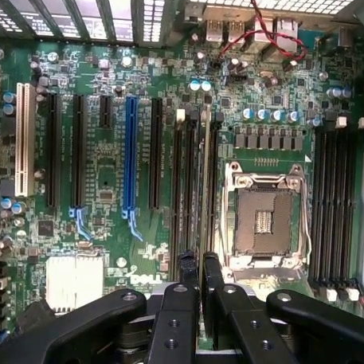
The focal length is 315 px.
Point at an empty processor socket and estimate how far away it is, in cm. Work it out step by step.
Position in the image: (263, 221)
Opposite edges: (261, 255), (265, 189)
Size in pixels = sqrt((265 - 261)^2 + (255 - 189)^2) = 66 px
True size: about 5.7 cm
Depth = focal length * true size / size in pixels = 315 * 5.7 / 66 = 27.2 cm
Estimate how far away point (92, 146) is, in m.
0.256
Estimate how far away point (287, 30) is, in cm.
23.8
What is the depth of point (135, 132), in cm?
25.0
